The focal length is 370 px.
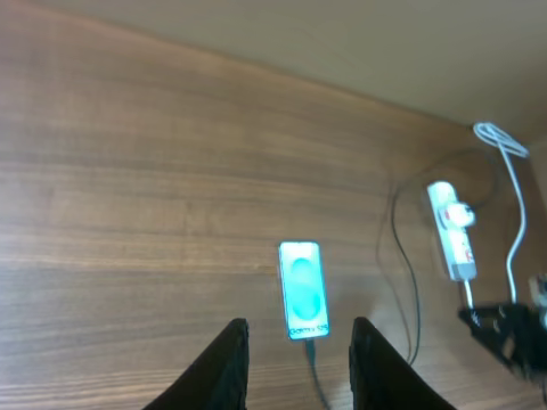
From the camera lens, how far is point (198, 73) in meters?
0.621

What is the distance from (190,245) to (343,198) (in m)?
0.282

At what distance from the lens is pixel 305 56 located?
2.181ft

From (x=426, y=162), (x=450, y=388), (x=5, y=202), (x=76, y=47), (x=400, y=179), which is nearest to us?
(x=5, y=202)

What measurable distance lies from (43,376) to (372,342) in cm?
45.5

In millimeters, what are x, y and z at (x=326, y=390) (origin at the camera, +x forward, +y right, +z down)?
(525, 77, 267)

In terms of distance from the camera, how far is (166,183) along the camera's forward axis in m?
0.537

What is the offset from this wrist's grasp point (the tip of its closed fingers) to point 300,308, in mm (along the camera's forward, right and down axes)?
(454, 34, 120)

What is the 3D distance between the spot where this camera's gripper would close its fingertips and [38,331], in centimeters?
43.4

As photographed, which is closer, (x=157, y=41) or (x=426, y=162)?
(x=157, y=41)

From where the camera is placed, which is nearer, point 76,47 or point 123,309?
point 123,309

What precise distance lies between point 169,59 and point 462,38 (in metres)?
0.504

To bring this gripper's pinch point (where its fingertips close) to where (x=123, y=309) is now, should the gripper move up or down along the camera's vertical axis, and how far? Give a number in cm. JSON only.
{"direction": "down", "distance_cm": 9.3}

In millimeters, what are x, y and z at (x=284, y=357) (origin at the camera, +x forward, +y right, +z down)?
(518, 16, 214)

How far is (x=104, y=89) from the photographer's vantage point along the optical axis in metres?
0.549

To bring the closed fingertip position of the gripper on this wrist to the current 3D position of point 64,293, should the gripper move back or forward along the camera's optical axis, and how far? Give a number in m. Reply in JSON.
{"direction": "forward", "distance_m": 0.350}

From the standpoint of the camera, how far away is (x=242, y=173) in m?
0.591

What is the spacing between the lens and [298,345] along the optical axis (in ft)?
1.742

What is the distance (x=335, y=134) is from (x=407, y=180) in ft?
0.593

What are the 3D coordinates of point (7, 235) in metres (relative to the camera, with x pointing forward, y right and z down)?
(0.443, -0.302, 0.034)

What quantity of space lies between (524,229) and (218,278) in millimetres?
761

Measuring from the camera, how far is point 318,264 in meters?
0.583

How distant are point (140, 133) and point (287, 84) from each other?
288 mm

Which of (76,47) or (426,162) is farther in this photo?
(426,162)

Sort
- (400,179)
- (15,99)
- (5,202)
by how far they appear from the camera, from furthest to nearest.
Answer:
(400,179), (15,99), (5,202)

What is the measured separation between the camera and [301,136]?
0.663 meters

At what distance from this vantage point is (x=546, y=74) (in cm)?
72.0
